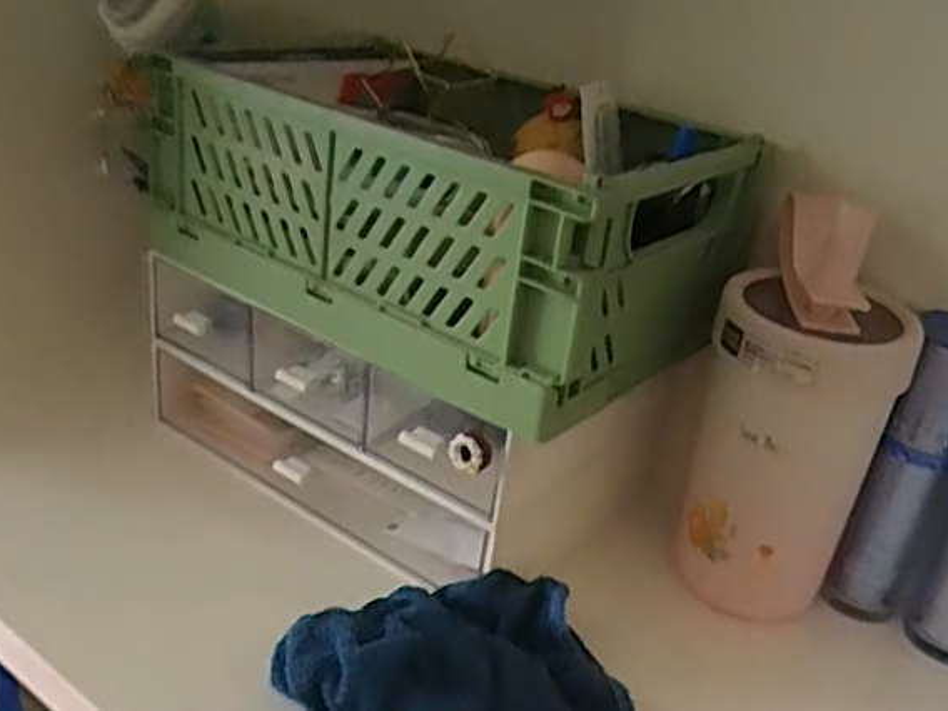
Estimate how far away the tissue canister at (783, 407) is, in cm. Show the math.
Edges: (872, 210), (700, 600)
Physical span ~ 19.1 cm
Span in pixels = sqrt((872 - 700)**2 + (600 - 210)**2) = 426 px
Focal length ~ 940 px
Depth = focal length * physical span / span in pixels = 940 * 19.1 / 426 = 42.1 cm
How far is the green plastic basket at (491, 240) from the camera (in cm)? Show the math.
Edges: (149, 118), (740, 268)
Physical span ~ 29.1 cm
Span in pixels = sqrt((740 - 149)**2 + (268 - 118)**2) = 610 px
Depth = focal length * physical span / span in pixels = 940 * 29.1 / 610 = 44.8 cm
